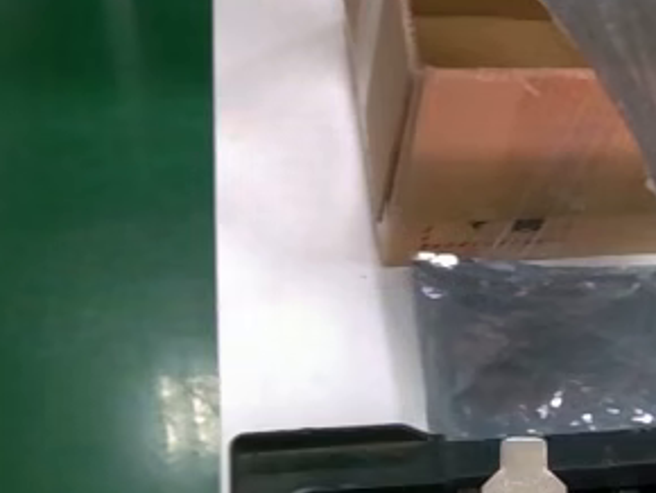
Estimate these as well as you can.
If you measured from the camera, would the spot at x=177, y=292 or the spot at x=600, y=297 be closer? the spot at x=600, y=297
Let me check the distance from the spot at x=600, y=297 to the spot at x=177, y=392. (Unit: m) 0.8 m
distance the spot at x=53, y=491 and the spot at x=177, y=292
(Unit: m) 0.3 m
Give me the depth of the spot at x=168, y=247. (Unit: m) 1.4 m
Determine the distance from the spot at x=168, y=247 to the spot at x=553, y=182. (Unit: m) 1.0 m
